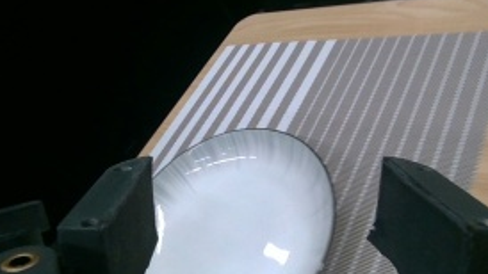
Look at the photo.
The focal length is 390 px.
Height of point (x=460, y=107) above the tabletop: 0 centimetres
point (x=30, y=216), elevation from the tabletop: 9 centimetres
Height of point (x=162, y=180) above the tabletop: 2 centimetres
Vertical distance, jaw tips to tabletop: 15 centimetres
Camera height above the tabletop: 24 centimetres
